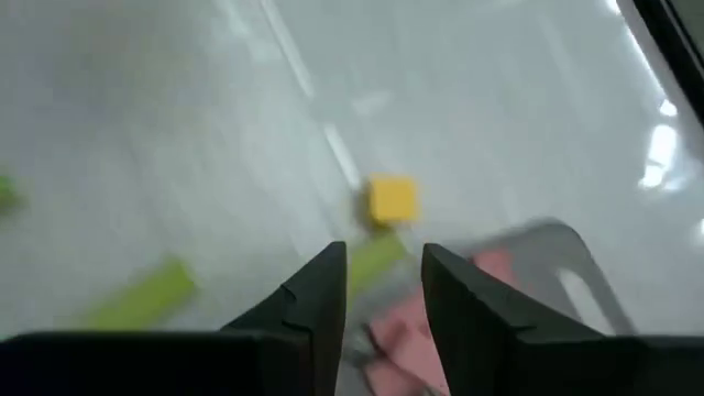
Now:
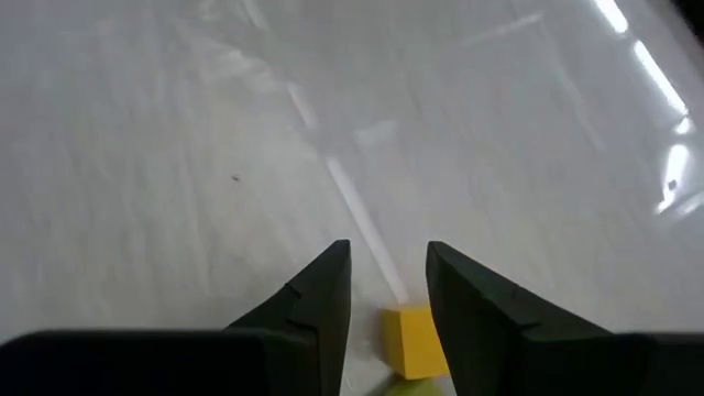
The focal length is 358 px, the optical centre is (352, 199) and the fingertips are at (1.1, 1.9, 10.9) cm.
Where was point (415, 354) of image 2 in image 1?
[385, 202]
